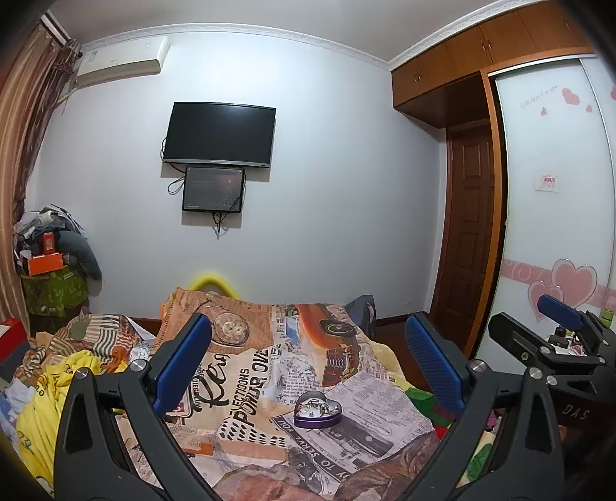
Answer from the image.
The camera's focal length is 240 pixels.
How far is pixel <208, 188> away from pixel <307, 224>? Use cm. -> 74.6 cm
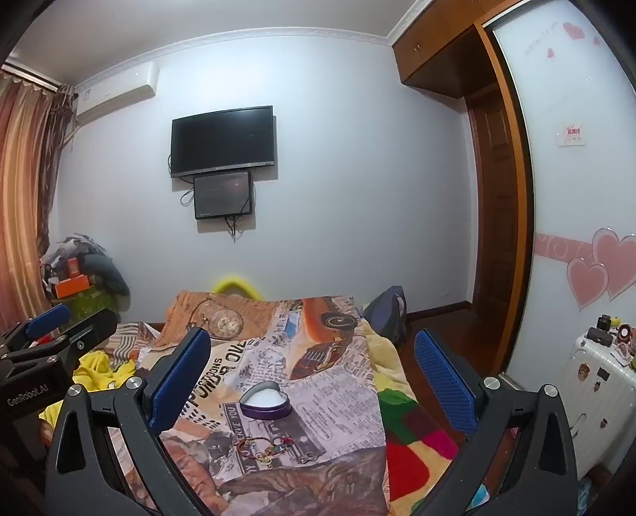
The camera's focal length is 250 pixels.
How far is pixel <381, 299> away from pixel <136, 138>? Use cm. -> 224.9 cm
